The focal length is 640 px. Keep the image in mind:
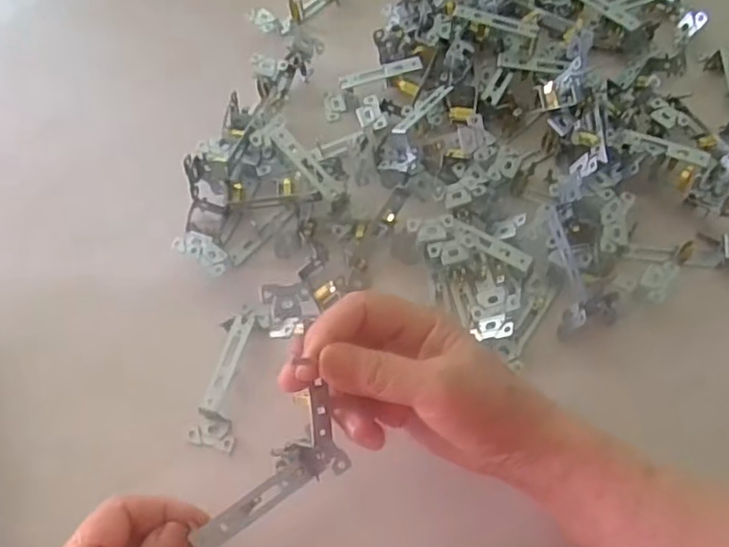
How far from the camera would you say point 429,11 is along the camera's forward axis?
0.567 meters

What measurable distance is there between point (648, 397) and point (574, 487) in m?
0.126

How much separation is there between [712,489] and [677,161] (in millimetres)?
260

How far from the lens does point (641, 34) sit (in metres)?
0.544

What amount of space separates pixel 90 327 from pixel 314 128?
23.2 cm

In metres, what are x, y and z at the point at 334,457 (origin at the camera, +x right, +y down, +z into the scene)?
(-0.016, 0.102, 0.356)

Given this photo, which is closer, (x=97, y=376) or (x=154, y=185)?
(x=97, y=376)

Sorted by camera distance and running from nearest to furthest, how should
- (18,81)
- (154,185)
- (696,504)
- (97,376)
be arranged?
(696,504) → (97,376) → (154,185) → (18,81)

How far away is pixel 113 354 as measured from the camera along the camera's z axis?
468mm

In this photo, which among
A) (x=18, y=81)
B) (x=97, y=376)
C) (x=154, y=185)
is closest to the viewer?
(x=97, y=376)

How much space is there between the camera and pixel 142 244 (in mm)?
508

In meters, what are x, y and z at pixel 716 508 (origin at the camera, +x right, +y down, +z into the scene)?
(0.181, 0.121, 0.311)

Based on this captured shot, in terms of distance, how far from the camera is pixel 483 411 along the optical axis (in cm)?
31.7

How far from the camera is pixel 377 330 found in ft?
1.119

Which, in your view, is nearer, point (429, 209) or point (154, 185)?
point (429, 209)

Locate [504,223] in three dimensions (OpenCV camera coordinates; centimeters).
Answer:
(10.2, -3.6, 46.3)

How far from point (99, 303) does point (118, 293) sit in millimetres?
15

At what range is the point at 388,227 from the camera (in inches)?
18.57

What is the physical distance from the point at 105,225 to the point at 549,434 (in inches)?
14.66

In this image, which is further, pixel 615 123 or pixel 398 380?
pixel 615 123

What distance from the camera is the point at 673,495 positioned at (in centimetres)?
31.8

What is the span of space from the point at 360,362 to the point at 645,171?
28.6cm

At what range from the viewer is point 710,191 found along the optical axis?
18.78 inches
